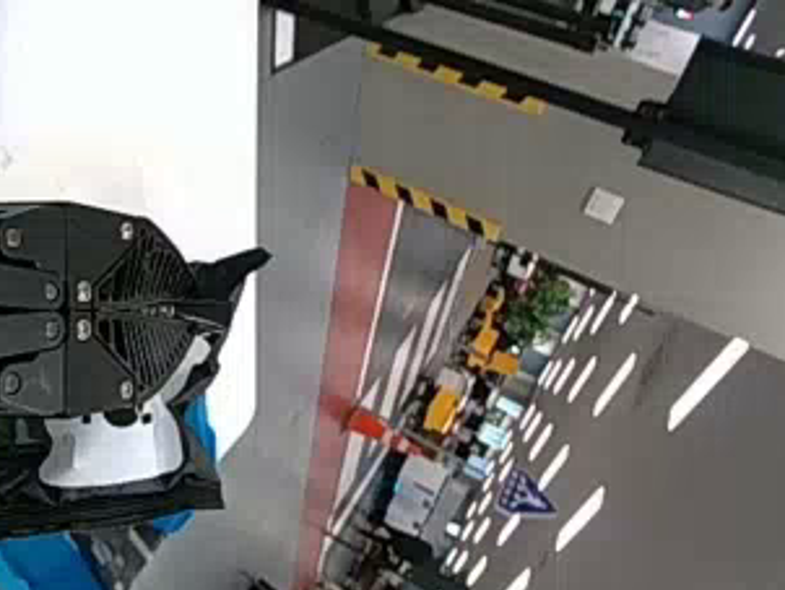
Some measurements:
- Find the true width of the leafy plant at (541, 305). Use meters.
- 0.831 meters
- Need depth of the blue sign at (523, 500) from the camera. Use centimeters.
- 462.9 centimeters
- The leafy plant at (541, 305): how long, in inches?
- 55.7 inches
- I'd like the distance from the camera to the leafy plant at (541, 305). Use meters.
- 10.528 meters
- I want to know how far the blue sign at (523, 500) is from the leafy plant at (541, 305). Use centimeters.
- 642.2 centimeters
